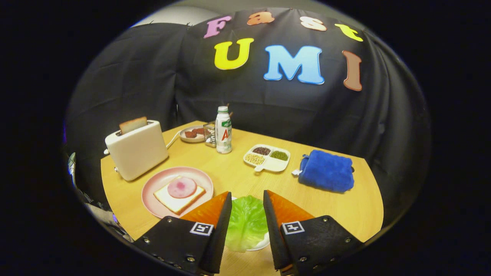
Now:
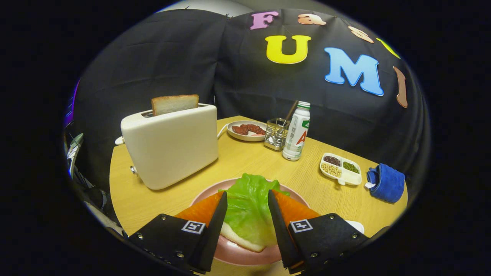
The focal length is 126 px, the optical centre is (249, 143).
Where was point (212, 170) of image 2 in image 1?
[164, 165]
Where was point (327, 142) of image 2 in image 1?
[269, 134]
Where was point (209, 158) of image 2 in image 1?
[160, 158]
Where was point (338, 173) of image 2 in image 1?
[260, 161]
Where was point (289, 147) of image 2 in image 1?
[218, 143]
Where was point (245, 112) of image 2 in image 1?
[201, 117]
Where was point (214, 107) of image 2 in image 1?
[157, 123]
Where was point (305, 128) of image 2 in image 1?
[225, 128]
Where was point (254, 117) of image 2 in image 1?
[208, 121]
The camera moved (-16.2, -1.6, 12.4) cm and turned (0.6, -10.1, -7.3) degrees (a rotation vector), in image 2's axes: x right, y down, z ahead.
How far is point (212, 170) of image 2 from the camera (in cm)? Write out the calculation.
In image 1: (164, 165)
Lens distortion: too large to triangulate
Estimated depth ≈ 32.0 cm
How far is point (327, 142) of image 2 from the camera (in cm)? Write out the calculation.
In image 1: (269, 134)
Lens distortion: too large to triangulate
Estimated depth ≈ 62.3 cm
